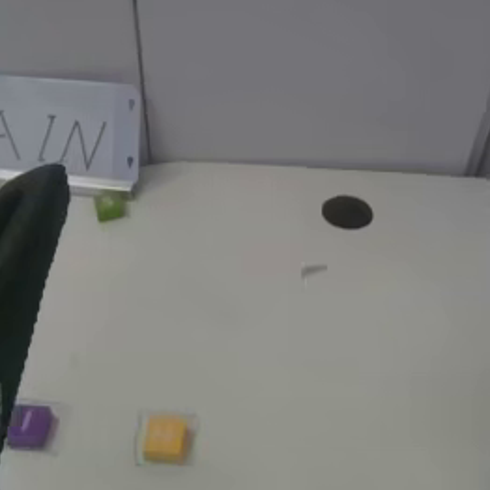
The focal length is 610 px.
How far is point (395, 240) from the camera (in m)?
0.670
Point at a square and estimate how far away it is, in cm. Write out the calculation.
Pixel: (165, 434)
Edges: (166, 416), (166, 462)
Apparent size = 462 - 416 = 46 px
Actual size ~ 3.5 cm
Depth = focal length * actual size / apparent size = 610 * 3.5 / 46 = 46.4 cm
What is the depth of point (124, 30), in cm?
66.3
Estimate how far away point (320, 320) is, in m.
0.585
